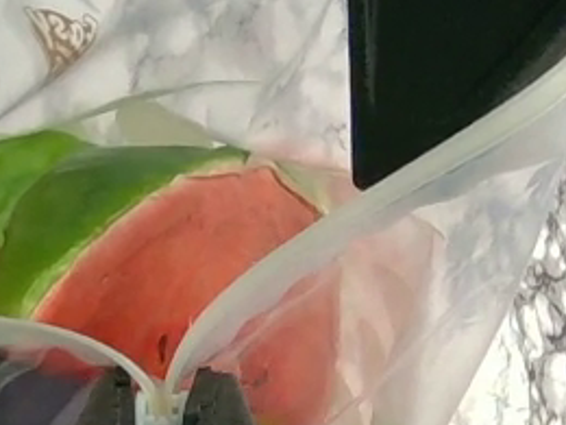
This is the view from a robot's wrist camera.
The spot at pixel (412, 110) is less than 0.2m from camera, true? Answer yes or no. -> Yes
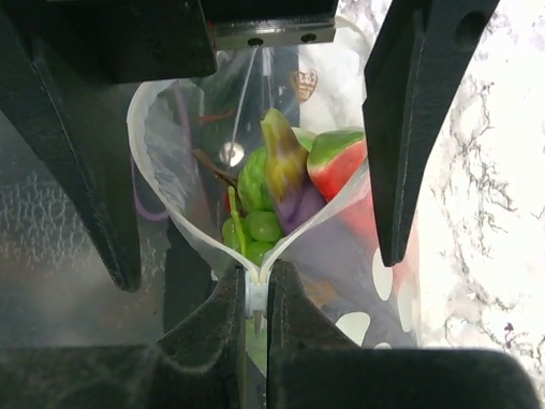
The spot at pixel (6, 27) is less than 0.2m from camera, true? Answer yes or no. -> Yes
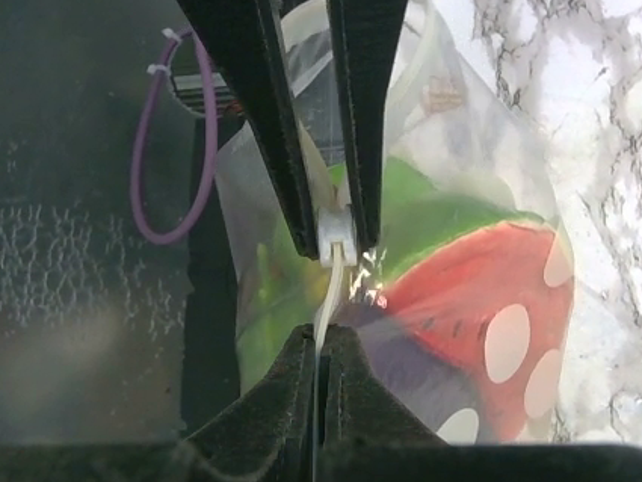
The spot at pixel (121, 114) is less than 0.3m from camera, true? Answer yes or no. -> No
